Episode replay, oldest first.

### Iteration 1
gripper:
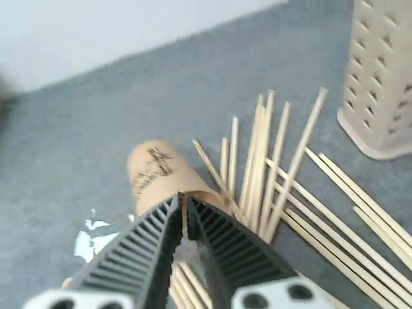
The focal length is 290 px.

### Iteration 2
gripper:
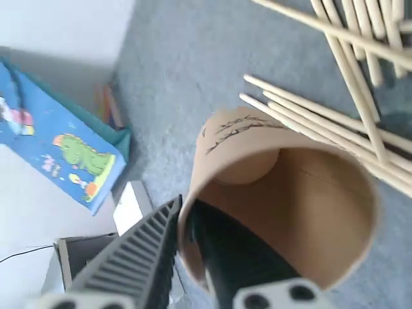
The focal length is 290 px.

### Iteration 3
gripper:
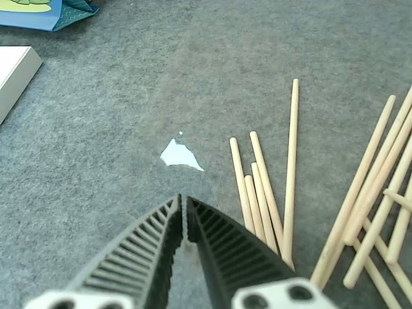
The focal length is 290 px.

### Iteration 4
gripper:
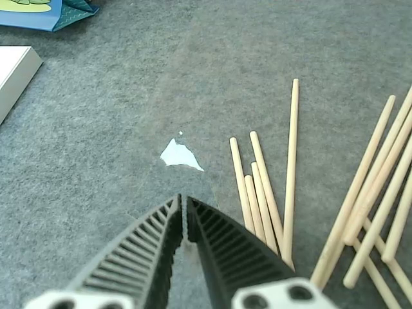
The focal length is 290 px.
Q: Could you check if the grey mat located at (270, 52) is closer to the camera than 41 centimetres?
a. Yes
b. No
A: a
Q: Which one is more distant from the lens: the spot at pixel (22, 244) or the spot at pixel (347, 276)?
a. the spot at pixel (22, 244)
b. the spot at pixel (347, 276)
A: a
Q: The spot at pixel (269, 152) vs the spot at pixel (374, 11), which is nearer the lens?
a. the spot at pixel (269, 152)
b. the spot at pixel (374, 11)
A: a
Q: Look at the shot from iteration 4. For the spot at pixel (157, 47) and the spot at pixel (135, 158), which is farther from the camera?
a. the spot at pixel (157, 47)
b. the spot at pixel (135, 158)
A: a
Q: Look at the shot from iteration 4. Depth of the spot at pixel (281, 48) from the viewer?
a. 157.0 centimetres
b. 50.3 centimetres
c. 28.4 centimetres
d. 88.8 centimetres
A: c
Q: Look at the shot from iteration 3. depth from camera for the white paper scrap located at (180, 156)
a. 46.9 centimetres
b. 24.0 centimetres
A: b
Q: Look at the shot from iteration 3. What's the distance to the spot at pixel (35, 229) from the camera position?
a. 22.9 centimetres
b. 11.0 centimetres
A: a
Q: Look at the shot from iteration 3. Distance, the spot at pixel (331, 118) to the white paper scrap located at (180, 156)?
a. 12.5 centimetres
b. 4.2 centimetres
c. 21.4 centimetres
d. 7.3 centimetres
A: a
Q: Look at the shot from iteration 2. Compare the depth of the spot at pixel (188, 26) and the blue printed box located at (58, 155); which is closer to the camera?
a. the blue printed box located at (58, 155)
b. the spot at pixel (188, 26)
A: b
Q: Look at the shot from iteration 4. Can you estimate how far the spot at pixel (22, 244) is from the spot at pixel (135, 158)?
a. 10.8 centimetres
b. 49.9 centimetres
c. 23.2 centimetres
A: a
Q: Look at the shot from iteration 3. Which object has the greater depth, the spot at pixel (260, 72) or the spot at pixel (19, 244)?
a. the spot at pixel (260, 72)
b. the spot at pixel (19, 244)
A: a
